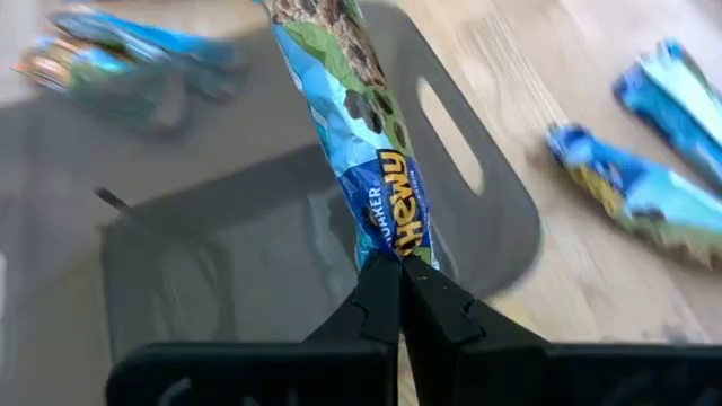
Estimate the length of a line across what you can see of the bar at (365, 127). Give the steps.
Physical span ≈ 2.5 cm
Edge pixels: (322, 144), (401, 113)
Span in pixels = sqrt((401 - 322)^2 + (144 - 113)^2) = 85 px
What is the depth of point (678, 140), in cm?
20.7
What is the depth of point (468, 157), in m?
0.21
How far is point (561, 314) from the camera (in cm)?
17.9
